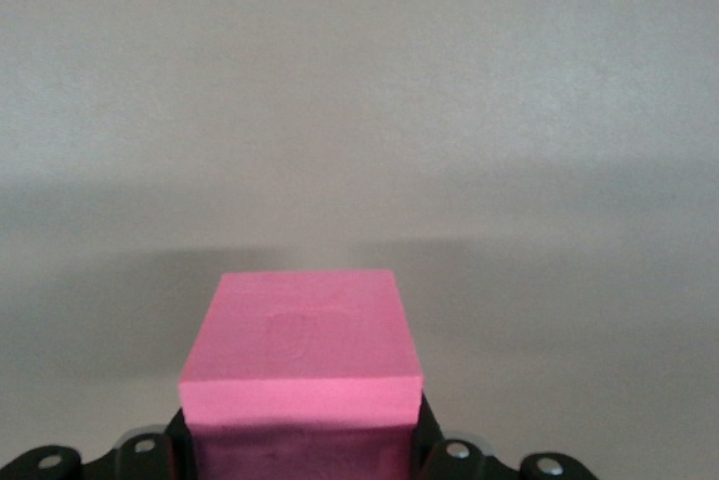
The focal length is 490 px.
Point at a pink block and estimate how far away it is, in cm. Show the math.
Pixel: (302, 385)
Opposite edges: (182, 399), (420, 399)
Size in the image = 420 - 182 = 238 px
True size: about 5.8 cm
Distance = focal length * true size / size in the image = 490 * 5.8 / 238 = 11.9 cm
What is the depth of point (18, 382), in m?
0.301
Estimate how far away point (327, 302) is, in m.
0.150
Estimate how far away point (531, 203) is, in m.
0.303
